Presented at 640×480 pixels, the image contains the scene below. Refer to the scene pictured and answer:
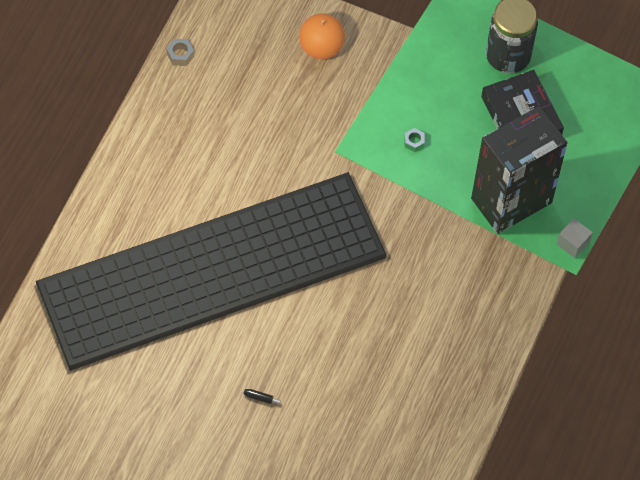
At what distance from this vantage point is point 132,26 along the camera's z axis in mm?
4003

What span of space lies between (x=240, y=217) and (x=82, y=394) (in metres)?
0.31

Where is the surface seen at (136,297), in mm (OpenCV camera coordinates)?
(-234, 73, 2925)

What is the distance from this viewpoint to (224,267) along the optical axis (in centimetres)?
294.6

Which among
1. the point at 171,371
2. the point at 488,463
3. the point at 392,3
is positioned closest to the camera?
the point at 171,371

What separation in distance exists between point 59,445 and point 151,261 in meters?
0.27

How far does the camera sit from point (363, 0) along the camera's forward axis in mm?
4038

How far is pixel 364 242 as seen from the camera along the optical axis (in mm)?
2967

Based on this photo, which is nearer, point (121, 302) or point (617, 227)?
point (121, 302)

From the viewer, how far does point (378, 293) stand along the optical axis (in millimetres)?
2954

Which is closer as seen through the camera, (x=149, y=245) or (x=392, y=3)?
(x=149, y=245)

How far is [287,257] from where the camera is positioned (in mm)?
2958

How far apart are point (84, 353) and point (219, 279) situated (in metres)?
0.20

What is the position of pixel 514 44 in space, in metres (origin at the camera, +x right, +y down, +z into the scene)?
(0.257, -0.258, 3.026)

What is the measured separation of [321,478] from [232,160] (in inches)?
18.11

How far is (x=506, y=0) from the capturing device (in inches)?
119.12

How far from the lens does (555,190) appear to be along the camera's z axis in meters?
2.98
